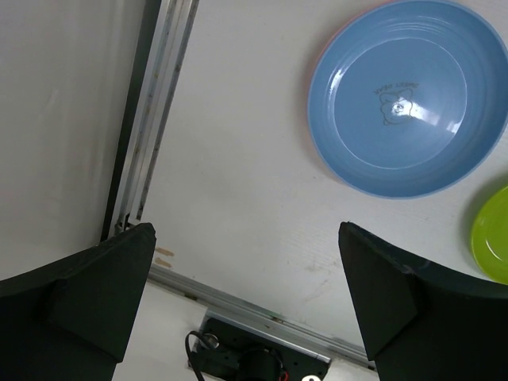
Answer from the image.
If a conveyor moved the metal rail at <151, 135> sideways until it reached the gripper, would it carry the metal rail at <151, 135> left or right in the camera image?
Answer:
Right
Would shoving the pink plate at <333, 35> leftward bring it closer to the middle of the picture?
Answer:
Yes
Would panning the wrist camera slightly right bring the pink plate at <333, 35> nearer the image centre?
Answer:
Yes
